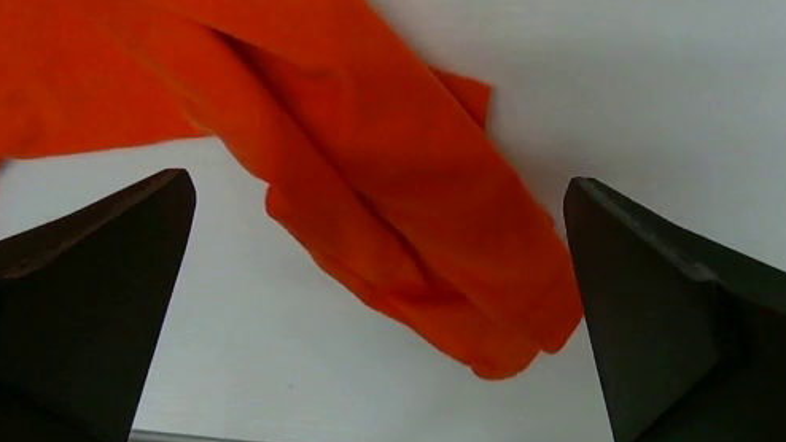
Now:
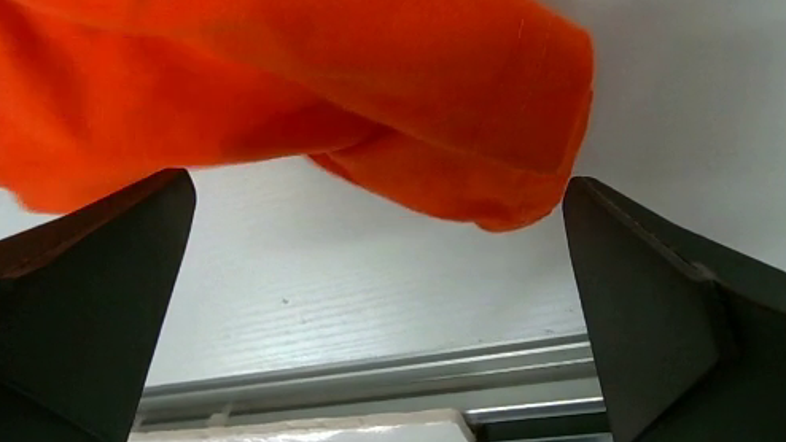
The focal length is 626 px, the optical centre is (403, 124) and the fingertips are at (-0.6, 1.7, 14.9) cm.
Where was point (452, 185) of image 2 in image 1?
[473, 341]
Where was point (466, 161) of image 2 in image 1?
[497, 330]
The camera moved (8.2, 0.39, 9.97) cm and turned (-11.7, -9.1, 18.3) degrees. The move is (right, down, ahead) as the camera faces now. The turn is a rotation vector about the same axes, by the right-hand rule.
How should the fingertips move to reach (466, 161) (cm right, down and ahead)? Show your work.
Same point in image 1: (497, 330)
Lens distortion: small
With the camera's turn undone = (497, 330) rotated by (11.7, 9.1, -18.3) degrees = (636, 148)
Disparity in x = 636 − 466 = 170 px
Pixels from centre = 636 − 403 = 233 px
Depth = (focal length × move right − pixels from centre × move ahead) ÷ disparity = (626 × 8.2 − 233 × 9.97) ÷ 170 = (5133.2 − 2323.01) ÷ 170 = 2810.19 ÷ 170 = 16.5 cm
Right of the camera = (x − centre x) × depth ÷ focal length = (466 − 403) × 16.5 ÷ 626 = 1.7 cm
Down from the camera = (y − centre y) × depth ÷ focal length = (161 − 124) × 16.5 ÷ 626 = 1.0 cm
Offset = (right, down, depth) − fingertips = (1.7, 1.0, 16.5) − (-0.6, 1.7, 14.9) = (2.3, -0.7, 1.6) cm
Between the fingers? no
